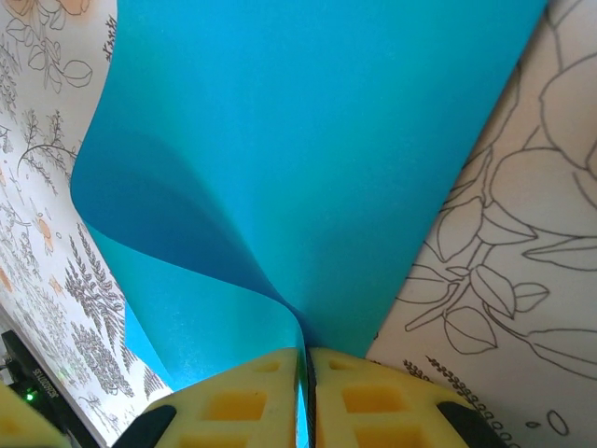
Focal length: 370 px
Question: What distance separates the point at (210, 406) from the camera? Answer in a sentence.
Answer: Measured from the camera, the point at (210, 406) is 6.5cm away.

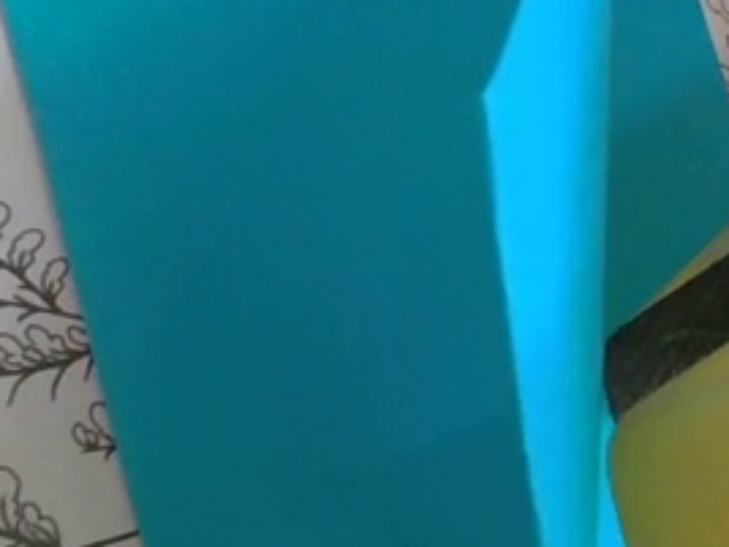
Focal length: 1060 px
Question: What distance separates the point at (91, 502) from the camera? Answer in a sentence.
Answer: Measured from the camera, the point at (91, 502) is 9.9cm away.

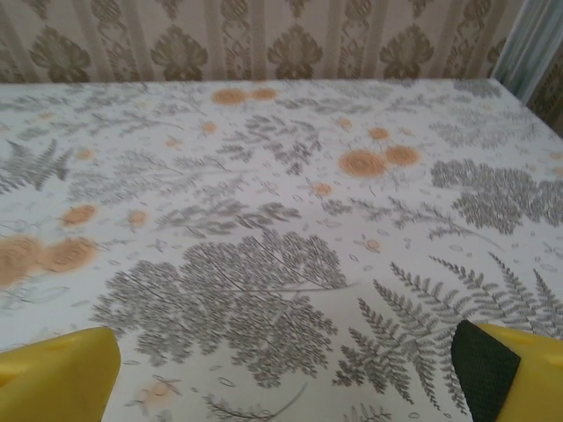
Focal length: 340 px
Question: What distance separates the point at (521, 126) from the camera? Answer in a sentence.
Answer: Measured from the camera, the point at (521, 126) is 36.4cm away.

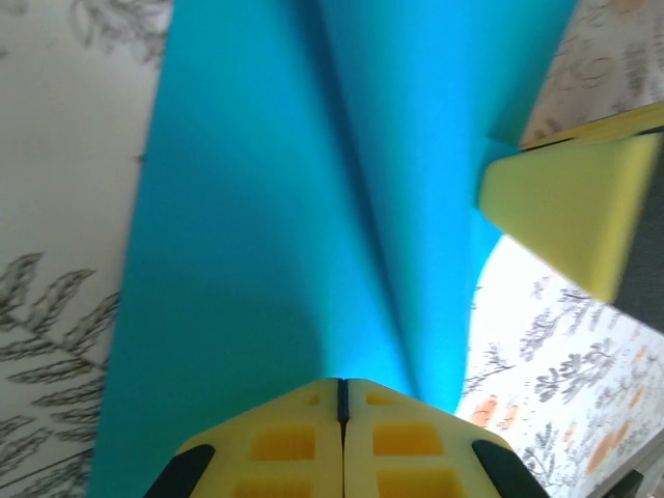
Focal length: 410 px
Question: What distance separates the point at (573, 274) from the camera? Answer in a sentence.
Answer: Measured from the camera, the point at (573, 274) is 8.8cm away.

